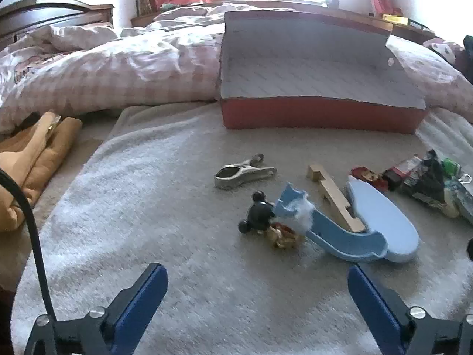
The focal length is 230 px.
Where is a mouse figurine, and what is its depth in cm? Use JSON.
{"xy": [261, 212], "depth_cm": 14.3}
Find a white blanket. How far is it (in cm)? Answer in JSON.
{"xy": [256, 337], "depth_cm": 10.4}
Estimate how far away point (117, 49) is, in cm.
30.5
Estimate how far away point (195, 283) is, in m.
0.126
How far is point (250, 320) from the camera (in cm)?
11.1
